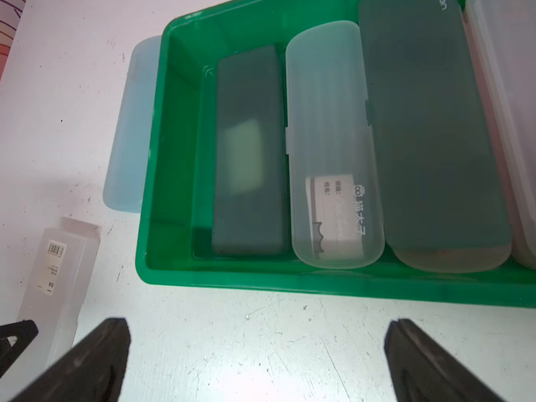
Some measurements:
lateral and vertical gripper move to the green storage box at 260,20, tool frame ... left by 0.3 in and up by 4.1 in
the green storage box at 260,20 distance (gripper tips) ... 10.7 in
